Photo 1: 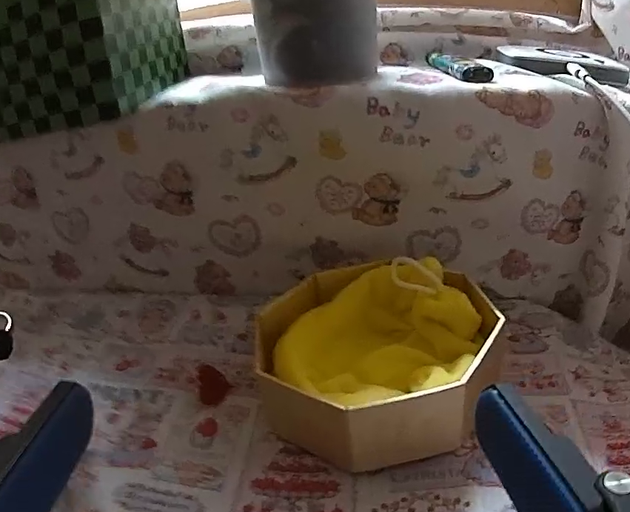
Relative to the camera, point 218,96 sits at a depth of 260 mm.
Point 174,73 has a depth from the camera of 321 mm.
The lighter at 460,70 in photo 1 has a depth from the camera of 258 mm.
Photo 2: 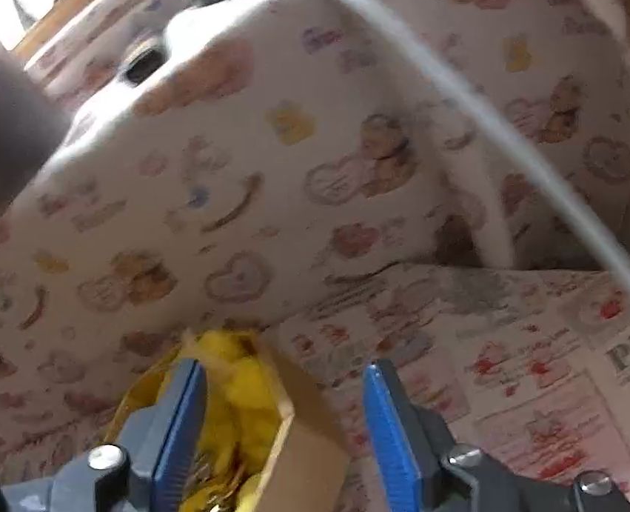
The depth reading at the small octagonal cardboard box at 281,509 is 135 mm.
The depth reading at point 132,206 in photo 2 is 182 mm.
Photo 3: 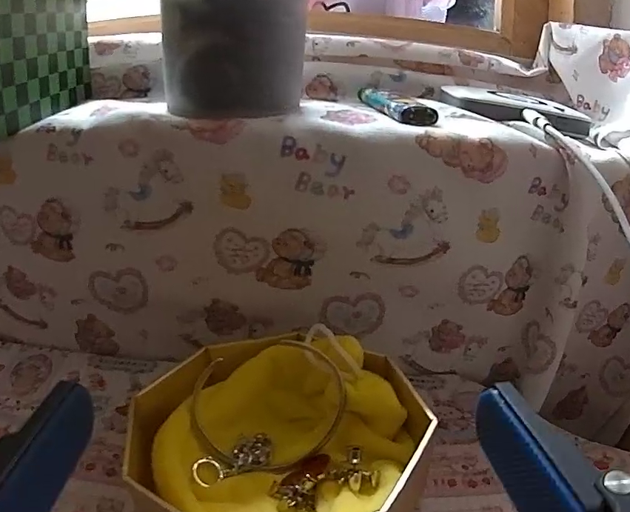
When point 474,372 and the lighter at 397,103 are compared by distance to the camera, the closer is the lighter at 397,103.
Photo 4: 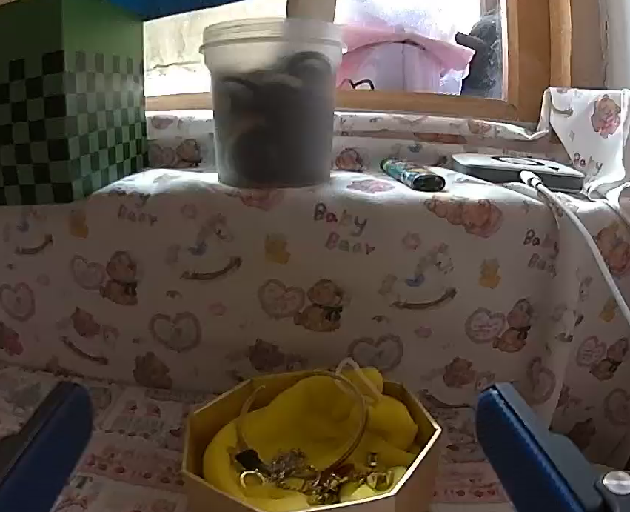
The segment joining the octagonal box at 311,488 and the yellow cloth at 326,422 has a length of 59 mm.
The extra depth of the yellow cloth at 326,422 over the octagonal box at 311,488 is 57 mm.
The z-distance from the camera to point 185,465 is 181 mm.
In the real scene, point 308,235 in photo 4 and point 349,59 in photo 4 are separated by 257 mm, point to point.
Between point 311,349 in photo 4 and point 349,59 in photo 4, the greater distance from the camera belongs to point 349,59 in photo 4.
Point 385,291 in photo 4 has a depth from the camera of 272 mm.
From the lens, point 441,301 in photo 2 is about 213 mm away.
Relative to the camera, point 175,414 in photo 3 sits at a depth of 187 mm.
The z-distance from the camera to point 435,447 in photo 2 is 82 mm.
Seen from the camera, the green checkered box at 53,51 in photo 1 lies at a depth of 220 mm.
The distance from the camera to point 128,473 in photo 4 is 220 mm.
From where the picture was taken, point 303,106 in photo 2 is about 173 mm away.
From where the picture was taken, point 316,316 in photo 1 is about 254 mm away.
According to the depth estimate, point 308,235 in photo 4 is 263 mm from the camera.
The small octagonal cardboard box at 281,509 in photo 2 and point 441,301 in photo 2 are 123 mm apart.
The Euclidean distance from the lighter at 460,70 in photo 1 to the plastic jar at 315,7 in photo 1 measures 97 mm.
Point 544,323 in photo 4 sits 271 mm from the camera.
